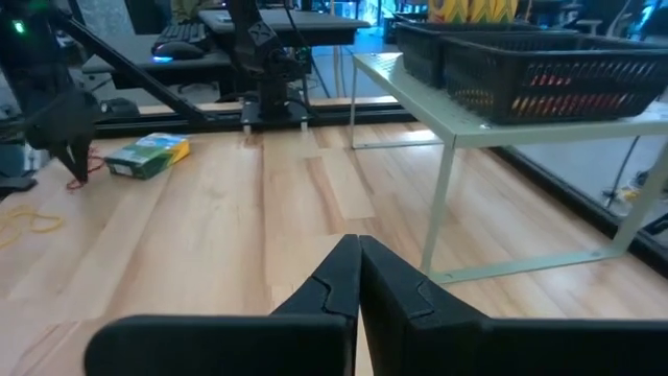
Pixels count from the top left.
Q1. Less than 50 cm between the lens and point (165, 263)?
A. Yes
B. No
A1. A.

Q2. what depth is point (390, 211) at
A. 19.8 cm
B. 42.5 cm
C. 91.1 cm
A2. B.

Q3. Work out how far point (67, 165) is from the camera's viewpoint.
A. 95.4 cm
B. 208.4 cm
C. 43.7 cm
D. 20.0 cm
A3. C.

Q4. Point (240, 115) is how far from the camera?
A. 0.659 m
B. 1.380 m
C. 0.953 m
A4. A.

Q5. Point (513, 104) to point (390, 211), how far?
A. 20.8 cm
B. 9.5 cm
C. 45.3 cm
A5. A.

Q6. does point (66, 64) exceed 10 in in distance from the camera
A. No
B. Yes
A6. B.

